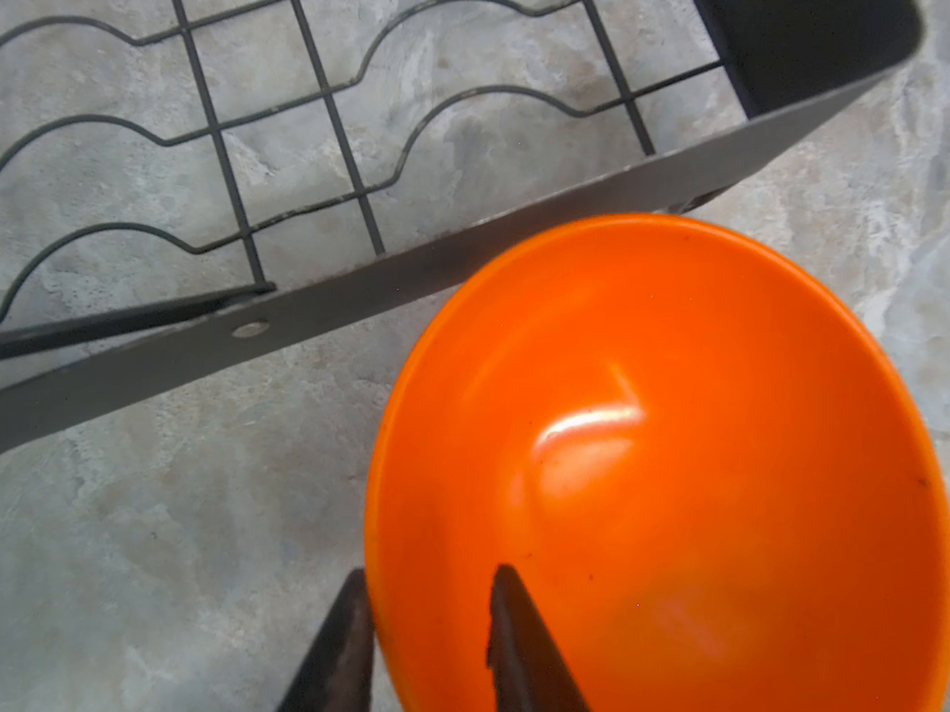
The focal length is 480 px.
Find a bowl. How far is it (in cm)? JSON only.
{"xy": [686, 469], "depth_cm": 12.1}
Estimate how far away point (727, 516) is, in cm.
11.6
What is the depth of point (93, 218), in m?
0.171
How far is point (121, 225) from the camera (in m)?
0.151
